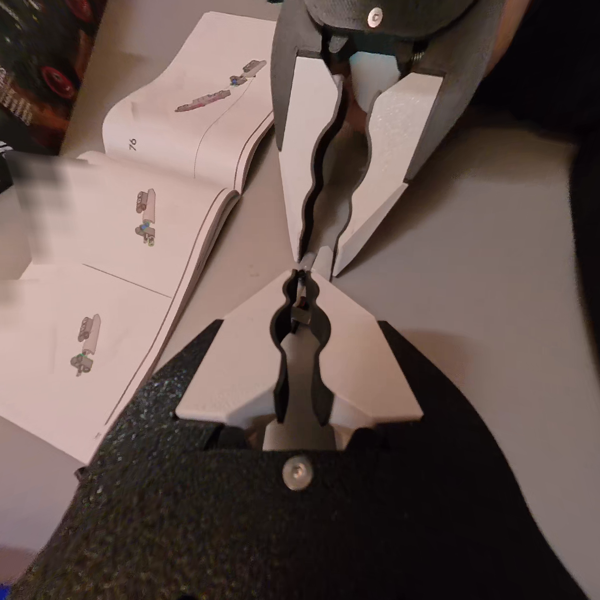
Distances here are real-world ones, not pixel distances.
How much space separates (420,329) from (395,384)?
0.09 metres

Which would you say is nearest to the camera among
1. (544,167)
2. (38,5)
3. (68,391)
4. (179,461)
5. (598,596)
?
(179,461)

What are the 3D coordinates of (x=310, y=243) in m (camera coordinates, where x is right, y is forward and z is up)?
(0.007, 0.176, 0.039)

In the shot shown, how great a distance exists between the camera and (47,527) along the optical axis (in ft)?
0.46

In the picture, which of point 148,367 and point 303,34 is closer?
point 303,34

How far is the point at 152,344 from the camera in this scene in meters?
0.16

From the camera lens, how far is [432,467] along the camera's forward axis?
54 mm

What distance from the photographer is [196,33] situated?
9.78 inches

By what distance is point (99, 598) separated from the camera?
0.04 meters

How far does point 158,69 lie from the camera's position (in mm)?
239

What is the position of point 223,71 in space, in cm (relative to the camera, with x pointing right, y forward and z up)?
(-7.0, 23.1, 21.0)

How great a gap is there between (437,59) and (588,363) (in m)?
0.17

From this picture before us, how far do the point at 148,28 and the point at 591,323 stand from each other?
45.1 centimetres

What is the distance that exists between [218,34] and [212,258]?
0.24 metres

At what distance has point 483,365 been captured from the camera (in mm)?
145

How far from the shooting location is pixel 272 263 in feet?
0.57

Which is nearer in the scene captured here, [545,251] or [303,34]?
[303,34]
